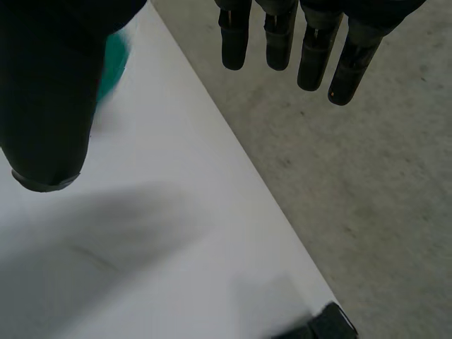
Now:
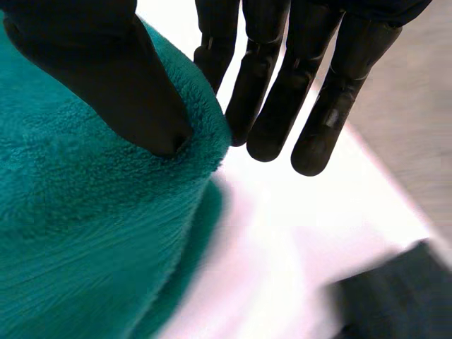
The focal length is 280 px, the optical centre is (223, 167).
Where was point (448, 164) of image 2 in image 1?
[344, 239]
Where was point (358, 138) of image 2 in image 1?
[279, 208]
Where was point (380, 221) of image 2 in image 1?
[296, 285]
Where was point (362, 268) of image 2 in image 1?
[283, 328]
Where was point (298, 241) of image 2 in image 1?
[234, 300]
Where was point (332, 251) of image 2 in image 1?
[260, 310]
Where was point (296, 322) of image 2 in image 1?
out of view
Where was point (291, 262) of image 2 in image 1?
[228, 320]
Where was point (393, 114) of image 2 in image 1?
[308, 192]
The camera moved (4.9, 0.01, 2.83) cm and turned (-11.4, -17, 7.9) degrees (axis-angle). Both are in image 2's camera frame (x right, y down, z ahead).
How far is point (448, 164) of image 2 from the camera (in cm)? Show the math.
Match in image 1: (344, 239)
Lens distortion: small
Without the rotation = (344, 239) rotated by (11.4, 17, -7.9) degrees = (462, 164)
Parallax in x = 462 - 448 = 14 px
Pixels from centre = 462 - 223 = 239 px
Depth = (focal length × move right - pixels from centre × move ahead) / parallax = (280 × 4.9 - 239 × 2.83) / 14 = (1372 - 676.37) / 14 = 695.63 / 14 = 49.7 cm
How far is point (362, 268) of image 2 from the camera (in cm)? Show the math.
Match in image 1: (283, 328)
Lens distortion: small
Without the rotation = (283, 328) rotated by (11.4, 17, -7.9) degrees = (388, 260)
Parallax in x = 388 - 362 = 26 px
Pixels from centre = 388 - 223 = 165 px
Depth = (focal length × move right - pixels from centre × move ahead) / parallax = (280 × 4.9 - 165 × 2.83) / 26 = (1372 - 466.95) / 26 = 905.05 / 26 = 34.8 cm
